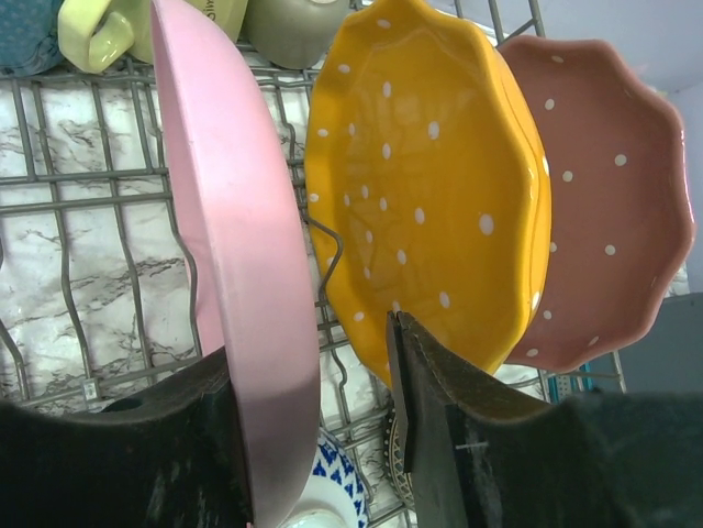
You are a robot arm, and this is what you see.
Prompt: Which side edge of the frame is the pale yellow mug at (x=113, y=32) farthest from: left or right?
Response: right

Prompt: For someone being photographed and looking back at this camera, is the blue mug at (x=28, y=21) on their left or right?
Response: right

